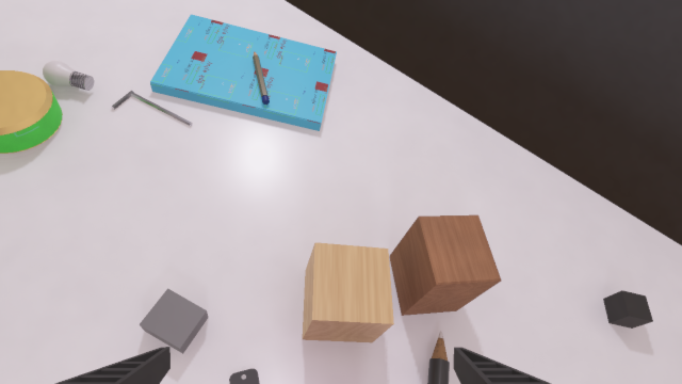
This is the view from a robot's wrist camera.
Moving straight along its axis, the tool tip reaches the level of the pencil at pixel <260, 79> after 13.6 inches.
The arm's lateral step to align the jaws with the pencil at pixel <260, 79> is 3.4 inches left.
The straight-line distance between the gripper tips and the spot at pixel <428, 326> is 10.4 inches.
